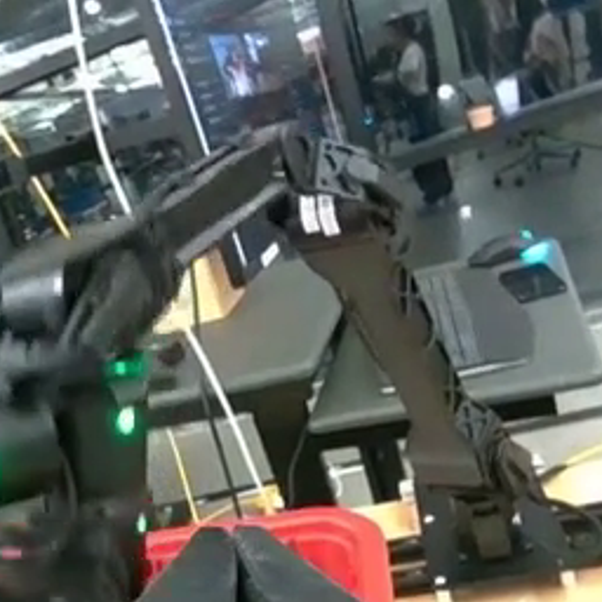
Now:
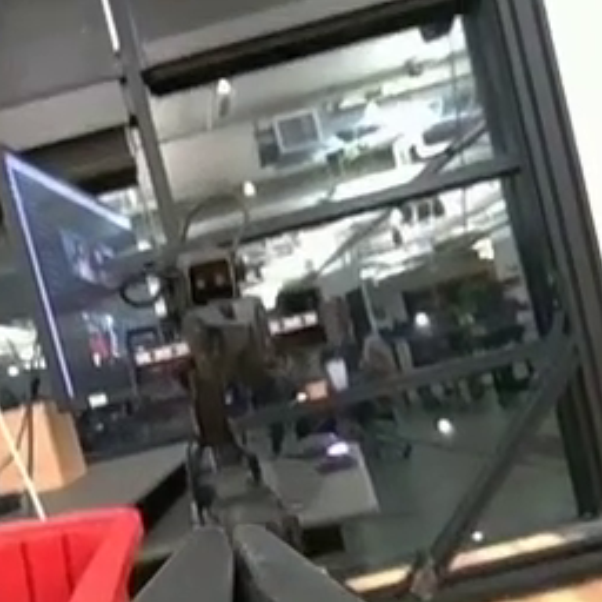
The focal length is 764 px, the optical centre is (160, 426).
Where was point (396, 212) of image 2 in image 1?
out of view
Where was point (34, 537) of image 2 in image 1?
hidden
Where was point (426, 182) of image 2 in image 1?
out of view
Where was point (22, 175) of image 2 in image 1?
out of view
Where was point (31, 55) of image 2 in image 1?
out of view
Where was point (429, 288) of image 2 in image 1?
out of view
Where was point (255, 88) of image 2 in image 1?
out of view
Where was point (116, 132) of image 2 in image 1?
out of view
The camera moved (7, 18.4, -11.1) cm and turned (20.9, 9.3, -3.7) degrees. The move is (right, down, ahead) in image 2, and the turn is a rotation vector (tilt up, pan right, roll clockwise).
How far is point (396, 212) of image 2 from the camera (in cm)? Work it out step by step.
In image 1: out of view, so can't triangulate
Depth ≈ 358.7 cm
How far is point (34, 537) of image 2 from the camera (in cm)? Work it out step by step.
In image 1: hidden, so can't triangulate
Depth ≈ 58.6 cm
